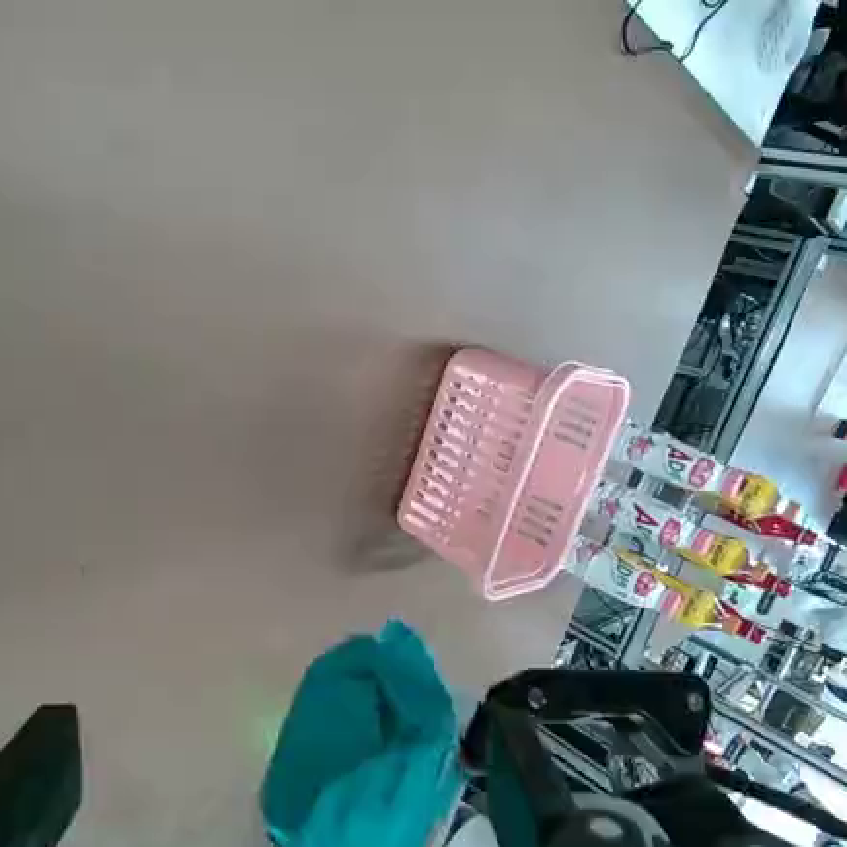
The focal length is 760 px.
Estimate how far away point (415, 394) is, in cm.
84.7
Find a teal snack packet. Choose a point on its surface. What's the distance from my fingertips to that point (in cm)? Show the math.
Where the fingertips would meet: at (288, 723), depth ≈ 15.6 cm
Teal snack packet: at (363, 760), depth ≈ 20.0 cm
Ahead = object depth - fingertip depth = 20.0 - 15.6 = 4.4 cm
Right of the fingertips ≈ 1.7 cm
Down from the fingertips ≈ 2.4 cm
Straight-line distance = √(ahead² + right² + down²) = √(4.4² + 1.7² + 2.4²) = 5.3 cm
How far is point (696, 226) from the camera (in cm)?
120.0
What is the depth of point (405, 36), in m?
0.633
